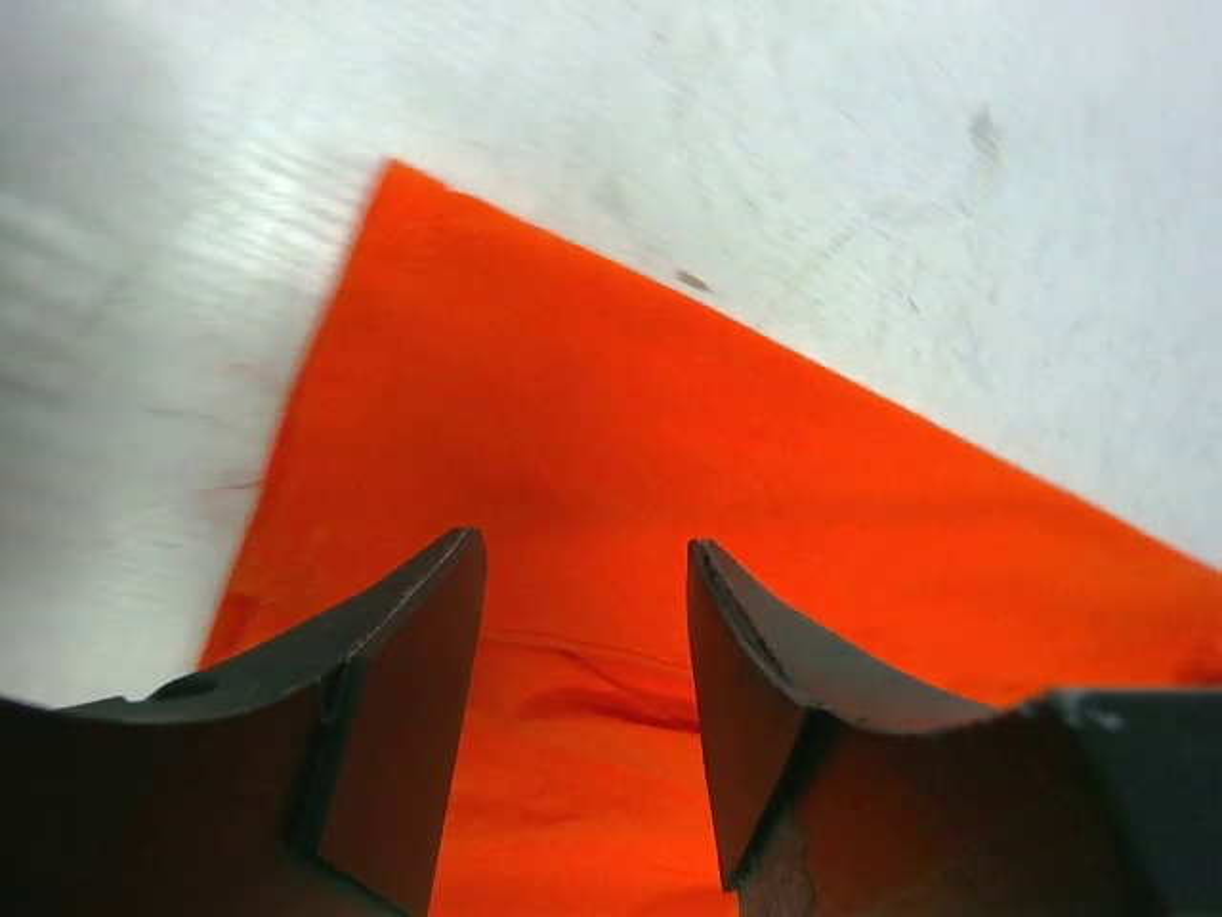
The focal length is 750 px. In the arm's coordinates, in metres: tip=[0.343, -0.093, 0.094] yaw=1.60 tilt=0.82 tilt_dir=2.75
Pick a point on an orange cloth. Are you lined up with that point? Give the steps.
Orange cloth: pixel (503, 383)
Spot straight below the gripper: (488, 487)
Gap right in the image: about 0.004 m
Gap up in the image: about 0.030 m
Image right, in the arm's axes = (cos(yaw), sin(yaw)) = (cos(1.60), sin(1.60)) = (-0.029, 1.000)
Image up, in the arm's axes = (-sin(yaw), cos(yaw)) = (-1.000, -0.029)
Move = gap right * image right + gap up * image up = 0.004 * (-0.029, 1.000) + 0.030 * (-1.000, -0.029) = (-0.030, 0.003) m
Goal = tip + move = (0.343, -0.093) + (-0.030, 0.003) = (0.313, -0.090) m
Length of the move = sqrt((-0.030)^2 + 0.003^2) = 0.030 m
Lined up (within 0.02 m)? 0.030 >= 0.02, so no
